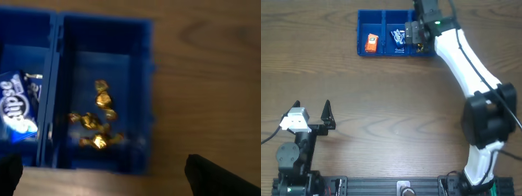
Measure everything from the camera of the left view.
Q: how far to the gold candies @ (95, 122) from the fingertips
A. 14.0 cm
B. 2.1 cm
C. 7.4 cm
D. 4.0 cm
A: A
